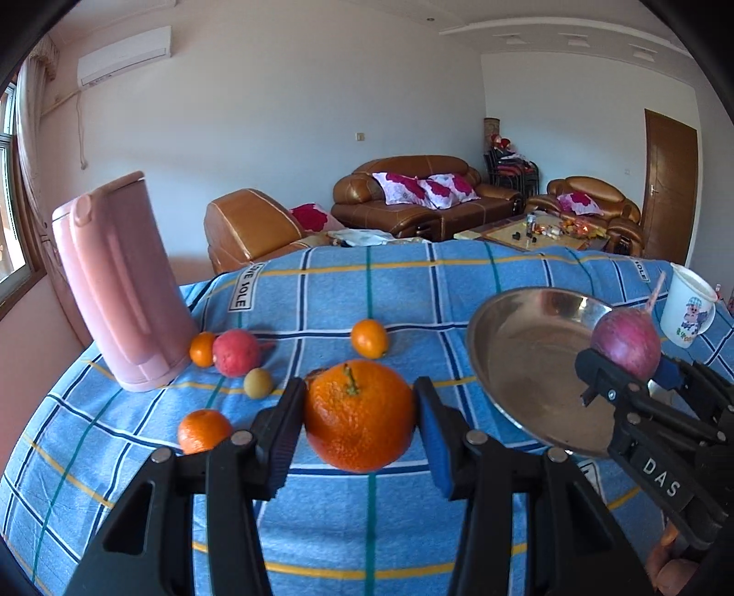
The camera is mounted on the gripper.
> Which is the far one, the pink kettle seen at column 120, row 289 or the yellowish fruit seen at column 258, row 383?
Probably the yellowish fruit.
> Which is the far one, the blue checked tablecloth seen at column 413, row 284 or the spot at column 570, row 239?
Probably the spot at column 570, row 239.
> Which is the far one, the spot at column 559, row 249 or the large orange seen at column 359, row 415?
Probably the spot at column 559, row 249.
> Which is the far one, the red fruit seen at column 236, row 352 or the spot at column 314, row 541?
Probably the red fruit seen at column 236, row 352.
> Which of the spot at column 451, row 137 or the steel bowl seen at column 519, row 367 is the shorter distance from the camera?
The steel bowl seen at column 519, row 367 sits closer.
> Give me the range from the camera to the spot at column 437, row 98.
272.6 centimetres.
